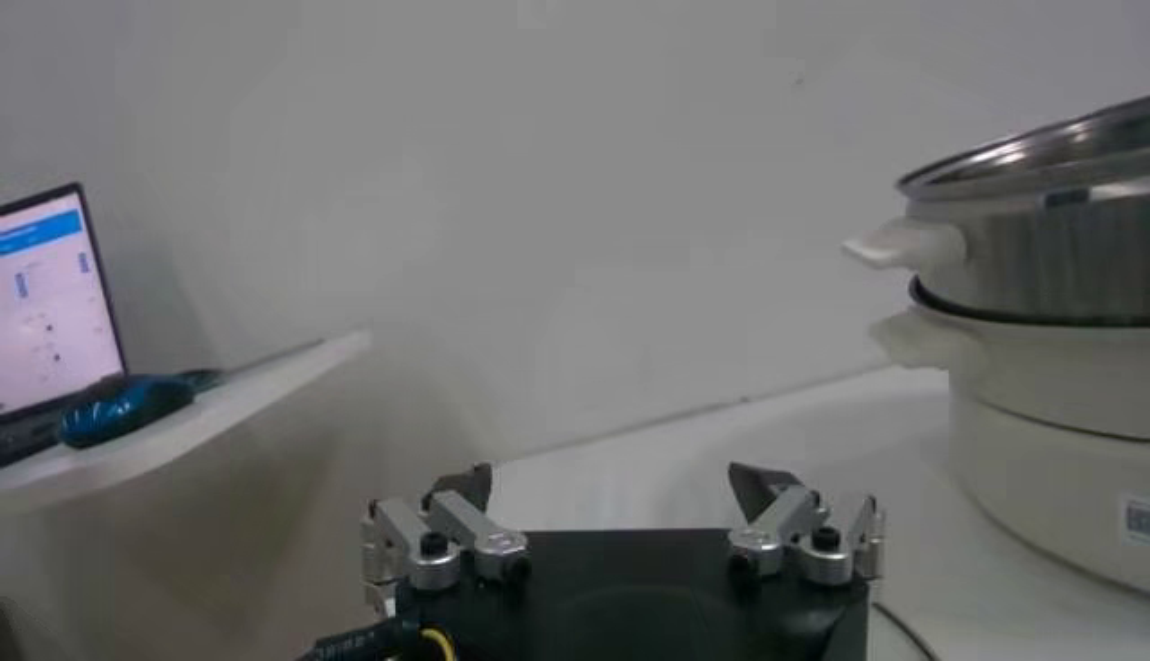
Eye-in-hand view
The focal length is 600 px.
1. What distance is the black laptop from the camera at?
0.682m.
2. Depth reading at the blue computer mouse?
0.400m.
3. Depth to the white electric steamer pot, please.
0.272m.
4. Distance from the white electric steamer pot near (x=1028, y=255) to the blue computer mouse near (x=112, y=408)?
0.548m.
